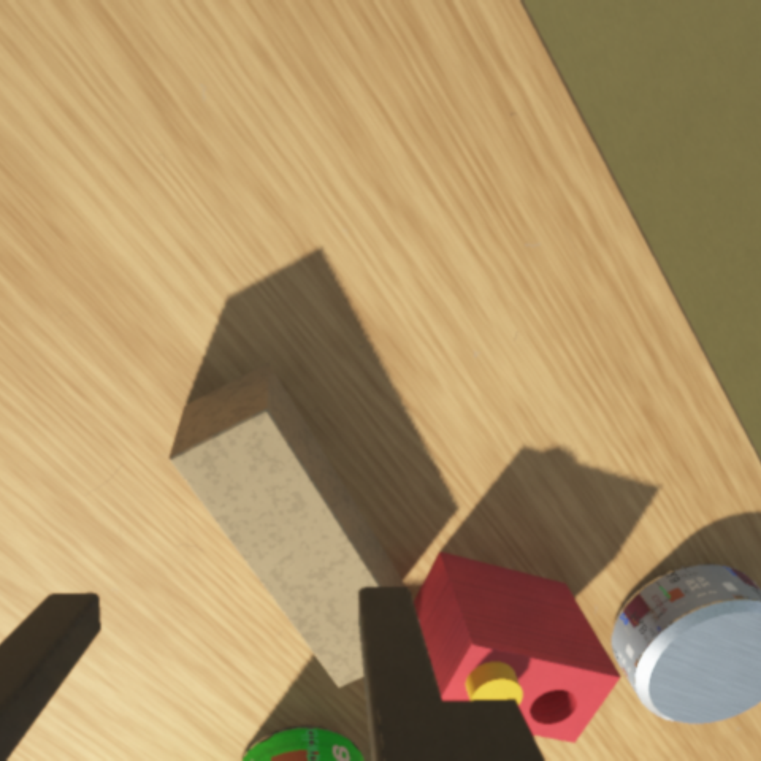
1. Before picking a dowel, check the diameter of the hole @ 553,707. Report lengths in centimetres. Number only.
2
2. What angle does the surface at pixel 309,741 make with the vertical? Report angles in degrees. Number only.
0
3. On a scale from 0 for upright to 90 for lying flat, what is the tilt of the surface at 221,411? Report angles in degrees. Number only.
0
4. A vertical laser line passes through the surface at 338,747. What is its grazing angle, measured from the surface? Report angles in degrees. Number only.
0
